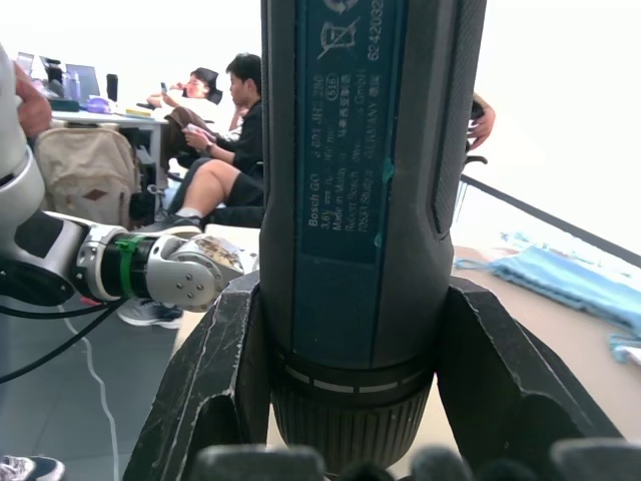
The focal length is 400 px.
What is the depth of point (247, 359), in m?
0.065
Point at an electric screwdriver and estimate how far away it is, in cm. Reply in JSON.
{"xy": [368, 79], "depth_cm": 5.7}
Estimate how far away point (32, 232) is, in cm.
30.3
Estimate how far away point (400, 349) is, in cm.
7.3
